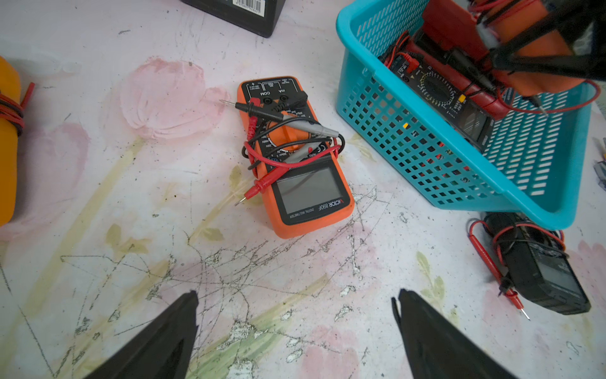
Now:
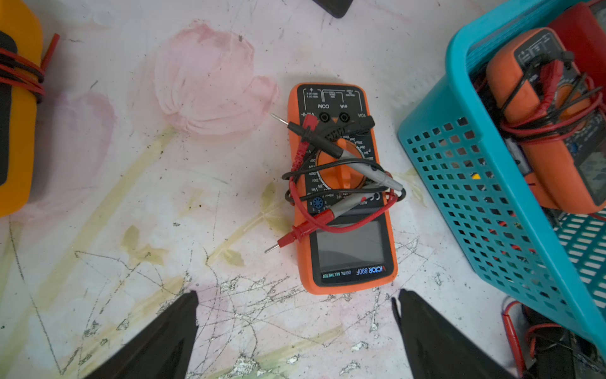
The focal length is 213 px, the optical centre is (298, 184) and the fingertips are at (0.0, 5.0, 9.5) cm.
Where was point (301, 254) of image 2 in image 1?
[267, 203]
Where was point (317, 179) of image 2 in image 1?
[270, 145]
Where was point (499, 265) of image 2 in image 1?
[448, 190]
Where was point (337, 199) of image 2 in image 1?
[289, 155]
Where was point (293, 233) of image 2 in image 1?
[256, 185]
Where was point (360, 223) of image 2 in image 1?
[308, 163]
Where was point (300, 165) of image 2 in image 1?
[254, 137]
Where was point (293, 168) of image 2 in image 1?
[248, 140]
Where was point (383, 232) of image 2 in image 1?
[335, 173]
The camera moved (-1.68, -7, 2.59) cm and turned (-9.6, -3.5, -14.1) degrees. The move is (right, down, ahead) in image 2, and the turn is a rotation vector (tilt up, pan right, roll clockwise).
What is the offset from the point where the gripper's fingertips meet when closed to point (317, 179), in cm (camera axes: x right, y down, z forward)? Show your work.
Same point in image 1: (270, 145)
Lens distortion: small
Without the rotation = (270, 145) rotated by (9.6, 3.5, 14.1) degrees = (297, 103)
Parallax in y = 103 - 179 = -76 px
Pixels from centre = 103 - 184 = -81 px
Depth = (focal length * move down - pixels from centre * move ahead) / parallax = (213 * (-7) - (-81) * 2.59) / (-76) = (-1491 - (-209.79)) / (-76) = -1281.21 / (-76) = 16.9 cm
Right of the camera = (x - centre x) * depth / focal length = (317 - 298) * 16.9 / 213 = 1.5 cm
Down from the camera = (y - centre y) * depth / focal length = (179 - 184) * 16.9 / 213 = -0.4 cm
From the fingertips = (right, down, depth) - fingertips = (1.5, -0.4, 16.9) - (0.0, 5.0, 9.5) = (1.5, -5.4, 7.4) cm
Between the fingers? no
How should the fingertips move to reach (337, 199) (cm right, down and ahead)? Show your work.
Same point in image 1: (289, 155)
Lens distortion: small
Without the rotation = (289, 155) rotated by (9.6, 3.5, 14.1) degrees = (314, 118)
Parallax in y = 118 - 199 = -81 px
Pixels from centre = 118 - 184 = -66 px
Depth = (focal length * move down - pixels from centre * move ahead) / parallax = (213 * (-7) - (-66) * 2.59) / (-81) = (-1491 - (-170.94)) / (-81) = -1320.06 / (-81) = 16.3 cm
Right of the camera = (x - centre x) * depth / focal length = (337 - 298) * 16.3 / 213 = 3.0 cm
Down from the camera = (y - centre y) * depth / focal length = (199 - 184) * 16.3 / 213 = 1.1 cm
From the fingertips = (right, down, depth) - fingertips = (3.0, 1.1, 16.3) - (0.0, 5.0, 9.5) = (3.0, -3.9, 6.8) cm
Between the fingers? no
